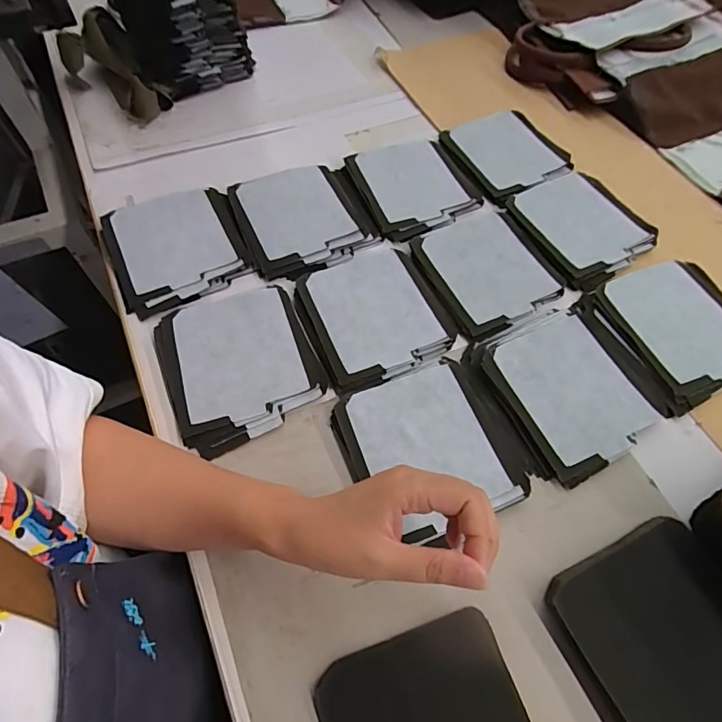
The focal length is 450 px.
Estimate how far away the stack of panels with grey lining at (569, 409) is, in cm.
42.7
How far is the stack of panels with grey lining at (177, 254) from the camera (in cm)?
49.0
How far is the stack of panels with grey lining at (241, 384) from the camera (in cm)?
43.0
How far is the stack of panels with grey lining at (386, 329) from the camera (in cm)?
46.1
